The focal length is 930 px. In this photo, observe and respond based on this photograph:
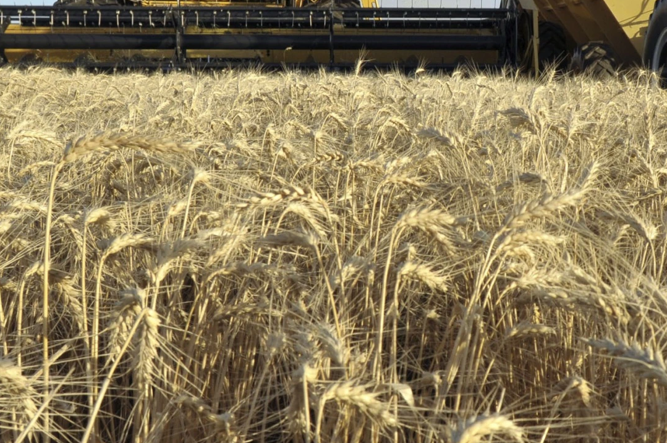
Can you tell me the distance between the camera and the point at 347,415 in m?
1.34

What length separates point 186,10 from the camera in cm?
928

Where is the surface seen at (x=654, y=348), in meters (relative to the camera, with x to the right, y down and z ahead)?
(0.42, 0.17, 1.19)

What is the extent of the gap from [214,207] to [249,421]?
0.76m

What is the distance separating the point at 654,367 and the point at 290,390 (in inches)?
24.3

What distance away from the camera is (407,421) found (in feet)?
4.34

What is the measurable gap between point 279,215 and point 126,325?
0.59 m

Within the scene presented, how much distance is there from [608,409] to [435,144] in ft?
4.48

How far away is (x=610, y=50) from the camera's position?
32.0 ft

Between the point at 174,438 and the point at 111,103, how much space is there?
11.9 feet

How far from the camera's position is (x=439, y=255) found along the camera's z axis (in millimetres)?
1967

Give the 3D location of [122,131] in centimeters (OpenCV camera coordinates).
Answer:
(-51, -22, 239)

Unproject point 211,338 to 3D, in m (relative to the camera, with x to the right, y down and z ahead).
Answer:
(-0.23, 0.22, 1.82)

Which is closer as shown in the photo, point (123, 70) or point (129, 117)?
point (129, 117)

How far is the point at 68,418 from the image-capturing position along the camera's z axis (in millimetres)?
1856

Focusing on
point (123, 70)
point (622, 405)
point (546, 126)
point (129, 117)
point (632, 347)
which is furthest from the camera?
point (123, 70)

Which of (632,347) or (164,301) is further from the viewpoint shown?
(164,301)

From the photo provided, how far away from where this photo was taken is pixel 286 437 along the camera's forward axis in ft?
5.11

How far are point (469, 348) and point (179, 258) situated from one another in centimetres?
53

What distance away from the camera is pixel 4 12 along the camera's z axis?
9.48 m

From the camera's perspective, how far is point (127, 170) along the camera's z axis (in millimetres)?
2998

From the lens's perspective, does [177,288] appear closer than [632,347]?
No

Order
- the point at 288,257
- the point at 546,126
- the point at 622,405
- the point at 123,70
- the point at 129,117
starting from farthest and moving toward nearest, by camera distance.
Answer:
the point at 123,70 > the point at 129,117 > the point at 546,126 > the point at 288,257 > the point at 622,405
